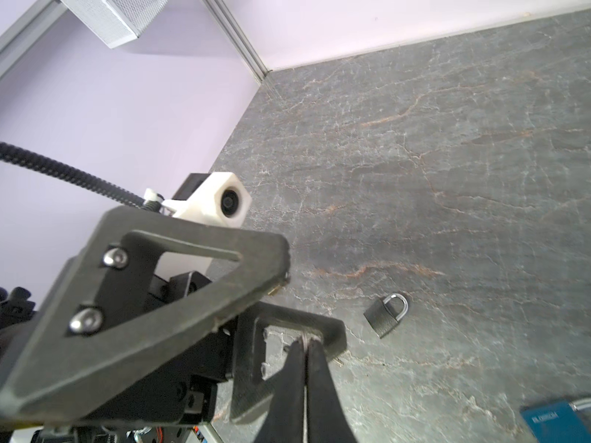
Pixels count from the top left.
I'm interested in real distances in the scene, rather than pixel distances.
Straight-line distance, pixel column 398, row 311 to pixel column 109, row 113: 66.5 centimetres.
The estimated depth of pixel column 325, row 270 from the camera is 37.0 centimetres.
Pixel column 109, row 113 appears at a camera distance of 54.7 centimetres.
